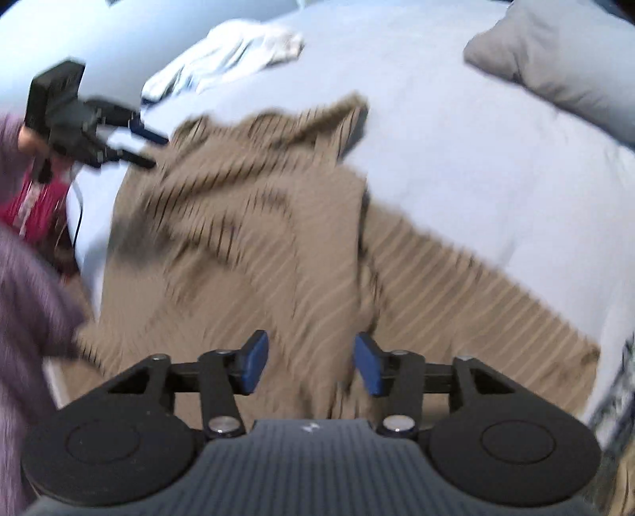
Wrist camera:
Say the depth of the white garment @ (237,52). It's roughly 592 millimetres from the lens.
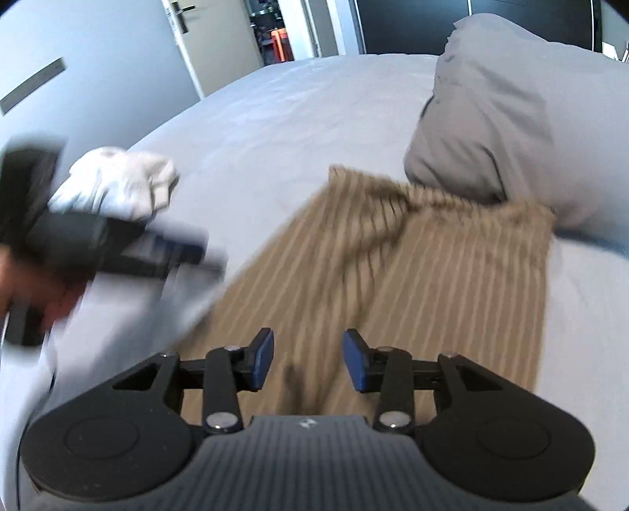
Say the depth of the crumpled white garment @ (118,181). It's roughly 399 millimetres from the lens.
